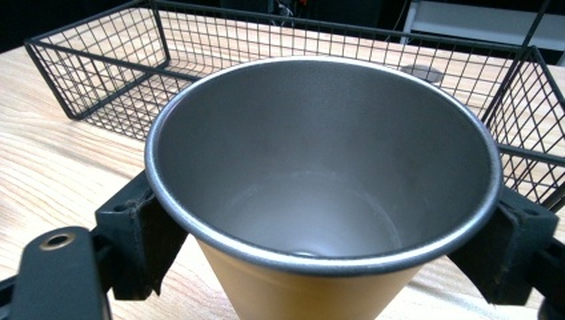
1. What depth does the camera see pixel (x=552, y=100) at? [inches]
11.9 in from the camera.
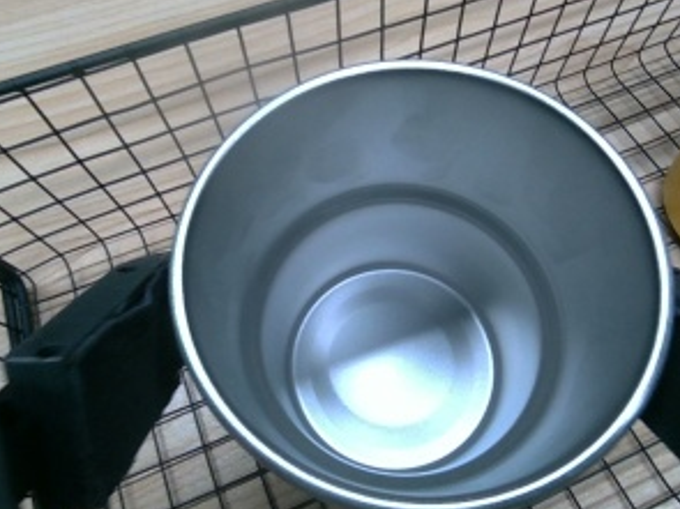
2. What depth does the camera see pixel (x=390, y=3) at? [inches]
8.9 in from the camera.
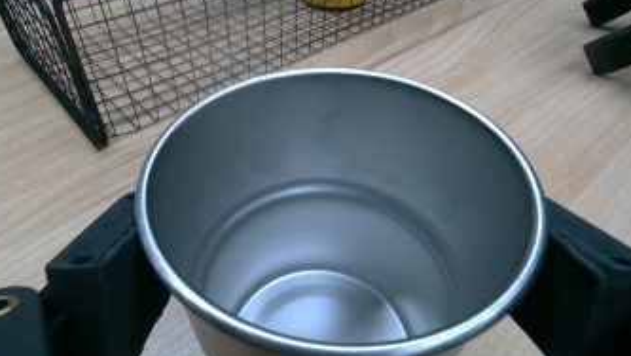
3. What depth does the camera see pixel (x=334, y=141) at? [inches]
4.4 in from the camera.
